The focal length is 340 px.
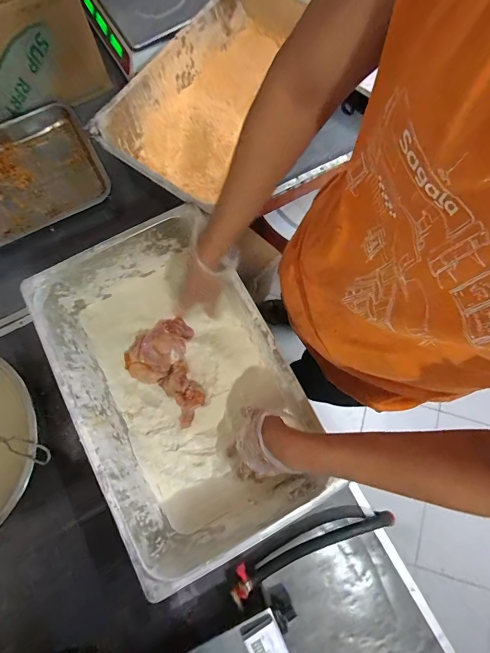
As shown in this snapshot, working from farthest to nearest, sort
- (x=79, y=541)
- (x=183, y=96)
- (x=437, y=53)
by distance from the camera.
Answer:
(x=183, y=96), (x=79, y=541), (x=437, y=53)

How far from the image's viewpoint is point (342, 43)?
298 mm

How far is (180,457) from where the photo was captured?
2.043 feet

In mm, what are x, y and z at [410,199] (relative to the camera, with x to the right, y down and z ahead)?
(142, -109, 293)

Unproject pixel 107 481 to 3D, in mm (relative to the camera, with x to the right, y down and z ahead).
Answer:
(-203, 229, 506)

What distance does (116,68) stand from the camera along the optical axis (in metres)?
0.844

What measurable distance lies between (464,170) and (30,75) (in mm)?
879

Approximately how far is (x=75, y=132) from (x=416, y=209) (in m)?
0.806

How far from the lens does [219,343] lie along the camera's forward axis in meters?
0.661

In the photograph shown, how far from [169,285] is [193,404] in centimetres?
24.8

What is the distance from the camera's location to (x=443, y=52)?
212mm

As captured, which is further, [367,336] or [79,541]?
[79,541]

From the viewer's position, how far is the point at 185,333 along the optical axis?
2.186 feet

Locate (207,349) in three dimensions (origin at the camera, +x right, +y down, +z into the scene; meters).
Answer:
(-0.072, 0.044, 0.660)

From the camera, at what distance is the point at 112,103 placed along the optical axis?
65.2cm

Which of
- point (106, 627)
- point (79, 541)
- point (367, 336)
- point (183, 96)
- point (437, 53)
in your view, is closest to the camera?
point (437, 53)

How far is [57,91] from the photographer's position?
0.771 meters

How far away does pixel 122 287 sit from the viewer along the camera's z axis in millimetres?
693

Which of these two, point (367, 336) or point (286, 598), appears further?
point (286, 598)

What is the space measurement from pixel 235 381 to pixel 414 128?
489 mm

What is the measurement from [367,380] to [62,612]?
0.626m

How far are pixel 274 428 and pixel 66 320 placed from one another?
42.4 centimetres

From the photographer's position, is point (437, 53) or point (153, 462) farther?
point (153, 462)
